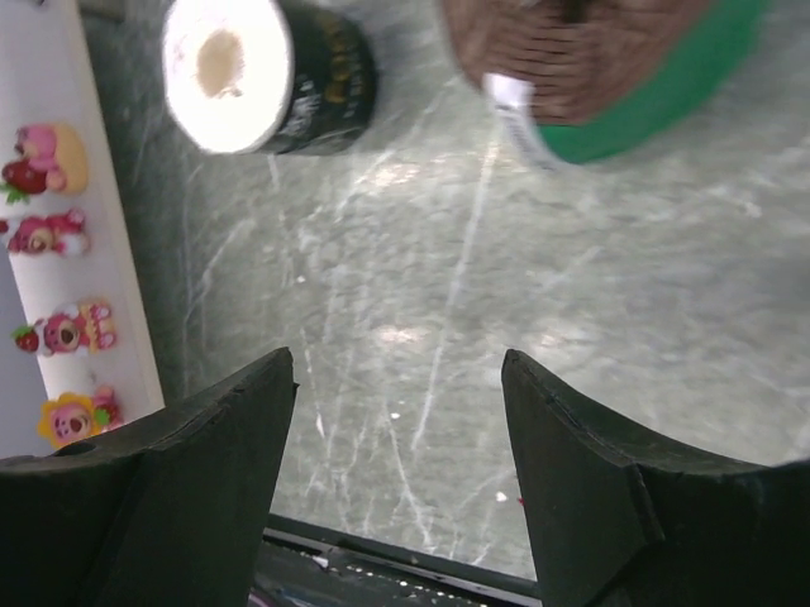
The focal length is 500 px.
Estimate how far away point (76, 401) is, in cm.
48.2
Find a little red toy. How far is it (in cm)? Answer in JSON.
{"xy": [80, 328], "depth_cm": 45.4}
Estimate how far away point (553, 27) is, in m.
0.195
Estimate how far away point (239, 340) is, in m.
0.493
